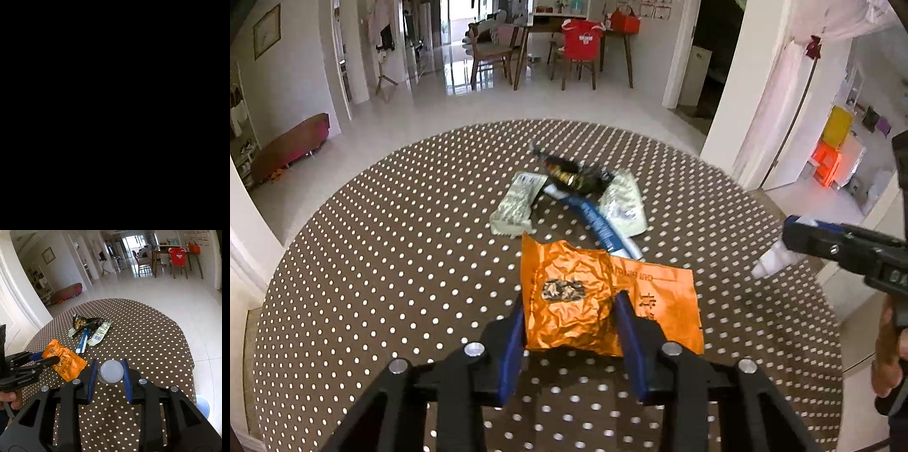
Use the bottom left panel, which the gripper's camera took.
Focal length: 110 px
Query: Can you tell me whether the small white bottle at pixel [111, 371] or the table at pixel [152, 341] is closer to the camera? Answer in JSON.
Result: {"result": "small white bottle"}
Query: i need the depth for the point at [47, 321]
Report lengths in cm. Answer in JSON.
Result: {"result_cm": 182.3}
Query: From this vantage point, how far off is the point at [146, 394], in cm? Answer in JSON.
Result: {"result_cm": 6.7}
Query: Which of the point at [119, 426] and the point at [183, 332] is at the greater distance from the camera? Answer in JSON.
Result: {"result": "point at [183, 332]"}
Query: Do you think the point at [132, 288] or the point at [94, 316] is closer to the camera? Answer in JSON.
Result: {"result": "point at [94, 316]"}
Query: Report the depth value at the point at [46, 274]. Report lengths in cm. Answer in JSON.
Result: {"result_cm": 296.8}
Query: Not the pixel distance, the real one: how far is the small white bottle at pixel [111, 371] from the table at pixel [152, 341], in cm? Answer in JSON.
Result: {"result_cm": 14.4}
